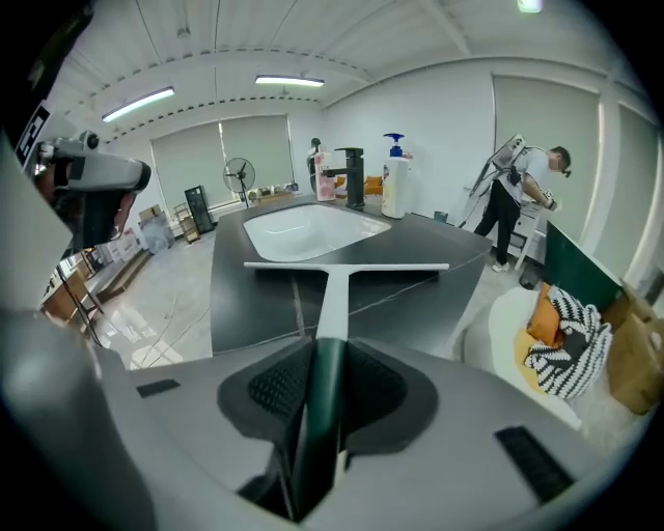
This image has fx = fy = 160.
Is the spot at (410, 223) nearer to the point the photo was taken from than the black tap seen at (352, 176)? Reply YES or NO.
YES.
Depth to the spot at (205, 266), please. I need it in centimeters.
Roughly 173.5 cm.
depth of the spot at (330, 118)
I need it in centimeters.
Roughly 327.2 cm from the viewpoint.
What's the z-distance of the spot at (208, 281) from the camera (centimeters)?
It's about 146.1 cm away.
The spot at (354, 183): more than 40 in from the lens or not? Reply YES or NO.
NO.
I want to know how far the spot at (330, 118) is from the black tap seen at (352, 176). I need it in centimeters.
Straight line: 451.9 cm.
